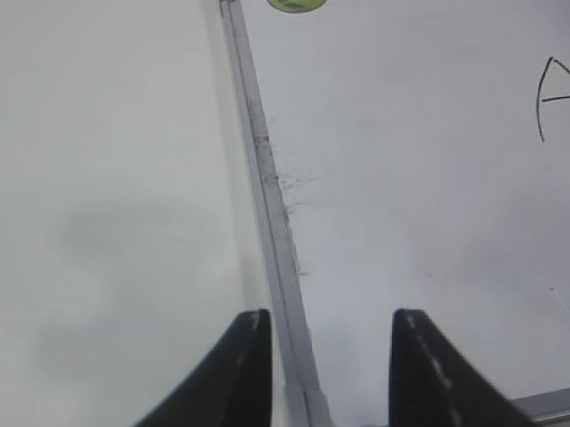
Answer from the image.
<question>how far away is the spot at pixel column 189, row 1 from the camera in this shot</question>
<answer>53.5cm</answer>
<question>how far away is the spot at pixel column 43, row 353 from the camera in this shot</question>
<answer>33.8cm</answer>
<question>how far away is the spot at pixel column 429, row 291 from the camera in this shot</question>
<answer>34.1cm</answer>
